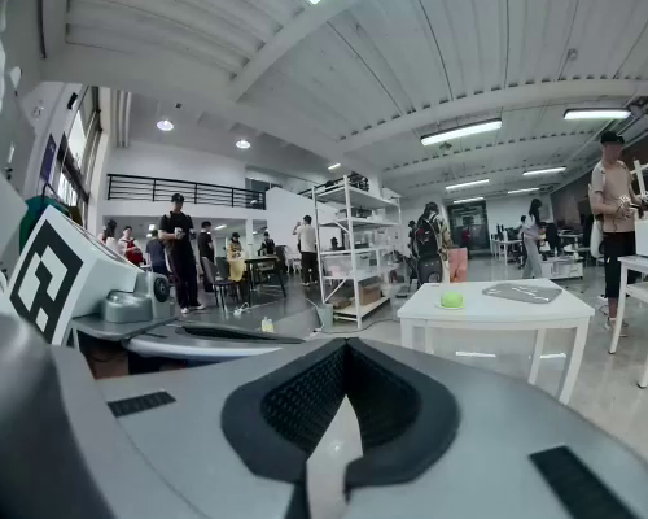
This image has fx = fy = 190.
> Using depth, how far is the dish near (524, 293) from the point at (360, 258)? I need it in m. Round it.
2.08 m
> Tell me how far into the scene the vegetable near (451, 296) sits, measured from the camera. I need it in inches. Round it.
30 in
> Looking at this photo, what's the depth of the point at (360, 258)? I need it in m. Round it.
2.70 m
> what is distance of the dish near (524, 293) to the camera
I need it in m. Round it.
0.68 m
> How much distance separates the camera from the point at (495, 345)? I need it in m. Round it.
1.45 m
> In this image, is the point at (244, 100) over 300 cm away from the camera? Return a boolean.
false
